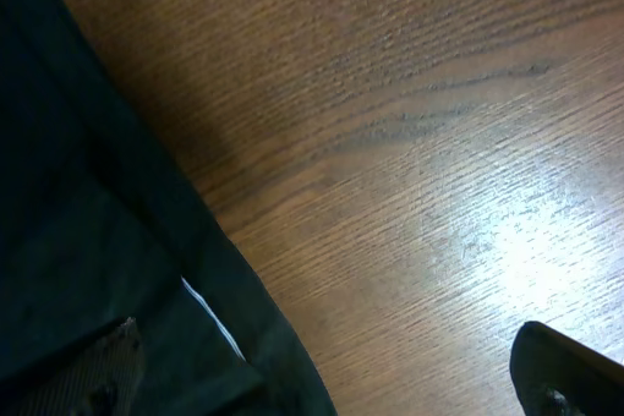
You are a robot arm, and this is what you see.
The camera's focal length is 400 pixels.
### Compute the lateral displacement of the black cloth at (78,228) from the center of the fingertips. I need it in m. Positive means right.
-0.098

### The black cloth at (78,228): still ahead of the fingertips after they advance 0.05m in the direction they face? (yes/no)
Yes.

